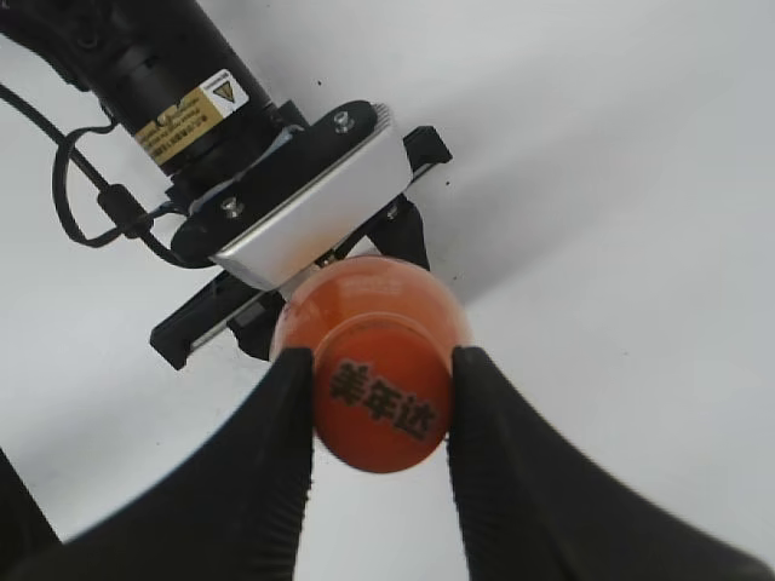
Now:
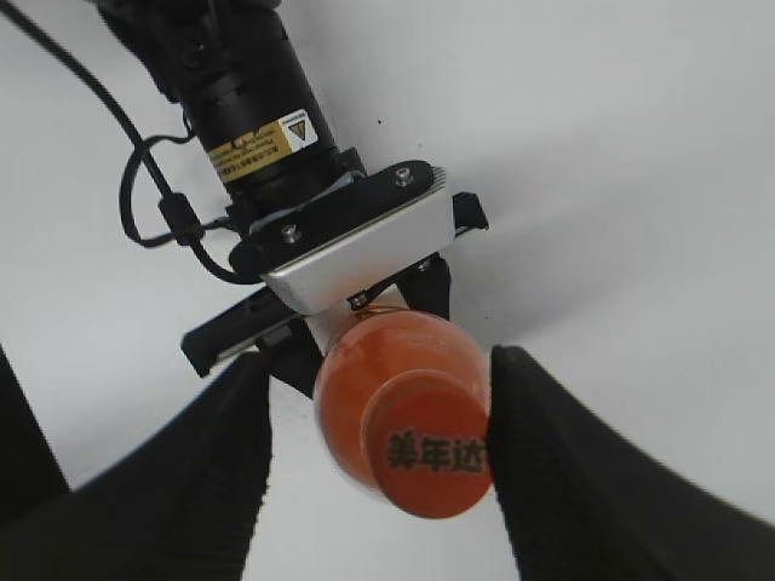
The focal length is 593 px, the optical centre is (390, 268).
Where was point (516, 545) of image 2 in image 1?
on the gripper
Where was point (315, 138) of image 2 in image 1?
[245, 98]
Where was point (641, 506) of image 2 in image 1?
on the gripper
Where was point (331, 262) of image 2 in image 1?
[281, 229]
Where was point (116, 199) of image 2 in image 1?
[52, 202]
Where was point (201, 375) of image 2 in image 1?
[177, 368]
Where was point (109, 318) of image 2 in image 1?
[78, 328]
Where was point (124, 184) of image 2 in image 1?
[55, 186]
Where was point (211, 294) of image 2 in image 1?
[178, 284]
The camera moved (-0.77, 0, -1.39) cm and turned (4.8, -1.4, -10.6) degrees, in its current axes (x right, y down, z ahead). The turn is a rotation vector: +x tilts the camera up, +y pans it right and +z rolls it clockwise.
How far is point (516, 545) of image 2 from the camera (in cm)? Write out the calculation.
Same point in image 1: it moves with the camera, so can't triangulate
Depth by eye ~ 10.6 cm
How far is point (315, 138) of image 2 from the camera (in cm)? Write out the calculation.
Same point in image 1: (245, 98)
Lens distortion: small
Corrected for the turn = (245, 98) rotated by (-4.8, 1.4, 10.6) degrees = (291, 129)
Shift in x = 291 - 315 = -24 px
Pixels from centre = 291 - 390 = -99 px
Depth = (focal length * move right - pixels from centre * move ahead) / shift = (593 * (-0.77) - (-99) * (-1.39)) / (-24) = (-456.61 - 137.61) / (-24) = -594.22 / (-24) = 24.8 cm
